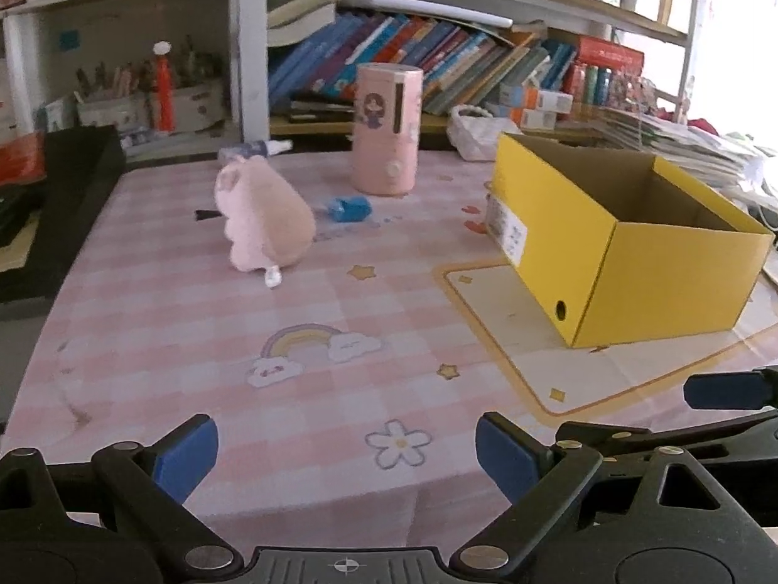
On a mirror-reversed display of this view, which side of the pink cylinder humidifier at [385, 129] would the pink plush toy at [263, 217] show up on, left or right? Right
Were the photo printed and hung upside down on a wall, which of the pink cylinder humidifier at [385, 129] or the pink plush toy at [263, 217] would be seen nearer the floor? The pink cylinder humidifier
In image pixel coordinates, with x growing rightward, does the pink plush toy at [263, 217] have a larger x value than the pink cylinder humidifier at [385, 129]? No
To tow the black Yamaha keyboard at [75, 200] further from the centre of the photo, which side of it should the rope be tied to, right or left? Left
